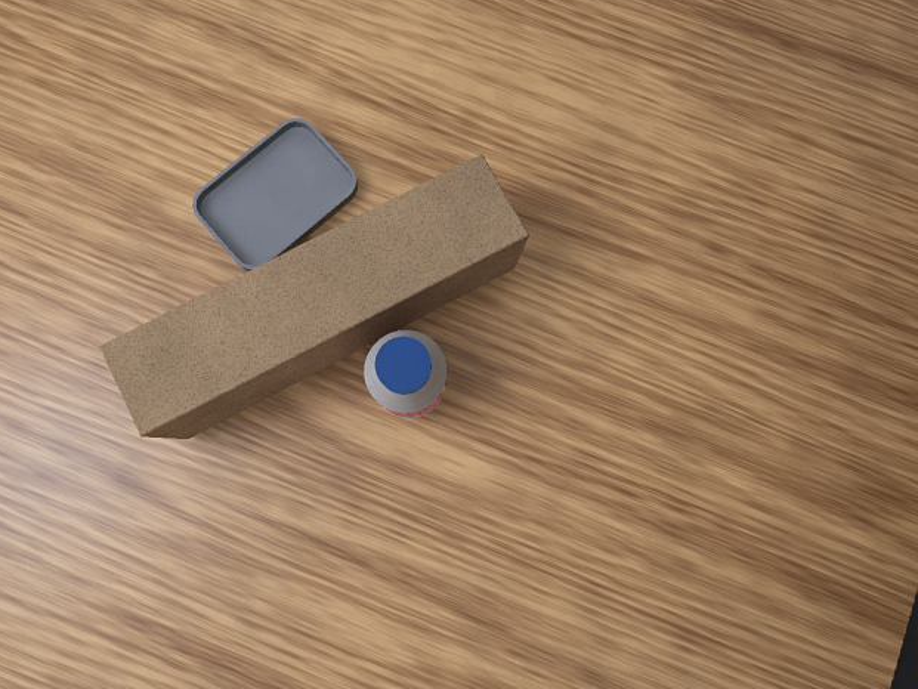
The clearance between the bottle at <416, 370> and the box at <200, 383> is 1 centimeter.
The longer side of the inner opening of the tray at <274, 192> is 10 centimeters.
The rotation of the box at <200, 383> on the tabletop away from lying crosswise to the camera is 28°.
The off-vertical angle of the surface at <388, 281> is 90°.
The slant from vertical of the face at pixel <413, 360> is 90°.
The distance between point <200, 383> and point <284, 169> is 18 centimeters.
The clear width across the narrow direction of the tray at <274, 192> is 7 centimeters.
